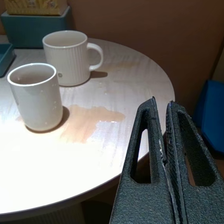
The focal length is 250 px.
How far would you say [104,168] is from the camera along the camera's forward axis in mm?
387

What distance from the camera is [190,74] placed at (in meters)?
0.91

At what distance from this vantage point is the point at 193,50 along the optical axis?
840 mm

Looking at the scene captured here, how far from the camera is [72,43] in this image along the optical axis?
23.25 inches

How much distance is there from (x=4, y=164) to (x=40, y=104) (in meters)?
0.11

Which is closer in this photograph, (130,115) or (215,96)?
(130,115)

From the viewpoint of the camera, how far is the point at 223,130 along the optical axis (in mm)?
743

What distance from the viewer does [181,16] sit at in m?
0.76

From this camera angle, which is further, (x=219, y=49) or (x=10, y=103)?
(x=219, y=49)

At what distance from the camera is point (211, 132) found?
29.18 inches

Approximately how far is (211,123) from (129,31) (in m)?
0.39

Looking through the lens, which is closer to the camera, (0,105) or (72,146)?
(72,146)

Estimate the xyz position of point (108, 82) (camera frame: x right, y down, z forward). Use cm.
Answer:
(-0.6, -7.0, 59.3)

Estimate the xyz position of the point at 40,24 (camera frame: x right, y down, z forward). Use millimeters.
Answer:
(-182, -228, 681)

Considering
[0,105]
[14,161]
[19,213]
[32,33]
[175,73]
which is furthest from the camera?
[175,73]

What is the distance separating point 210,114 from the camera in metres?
0.76

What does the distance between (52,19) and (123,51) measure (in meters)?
0.20

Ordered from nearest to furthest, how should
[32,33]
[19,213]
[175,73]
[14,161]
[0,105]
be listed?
[19,213], [14,161], [0,105], [32,33], [175,73]

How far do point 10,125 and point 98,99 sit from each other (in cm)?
17.4

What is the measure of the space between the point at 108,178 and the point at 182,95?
0.69 m

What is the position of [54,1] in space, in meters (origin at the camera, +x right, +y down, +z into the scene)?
(-0.141, -0.275, 0.650)

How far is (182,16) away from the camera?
0.76 metres
